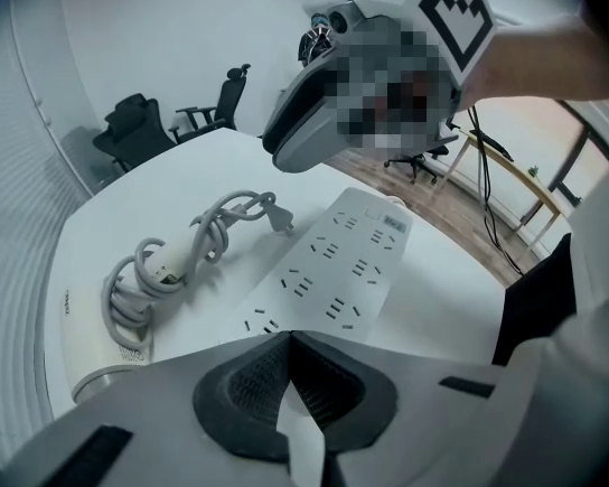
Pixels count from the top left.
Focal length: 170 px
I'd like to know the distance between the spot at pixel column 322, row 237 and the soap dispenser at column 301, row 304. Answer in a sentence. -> I don't see the soap dispenser anywhere in the frame.
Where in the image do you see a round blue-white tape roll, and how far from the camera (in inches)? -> I don't see a round blue-white tape roll.
Which is closer to the camera if you compare the spot at pixel column 294, row 215 and the spot at pixel column 249, row 274? Tell me briefly. -> I'd say the spot at pixel column 249, row 274.
depth from camera for the white power strip
Tell me briefly. -> Maybe 5.5 in.
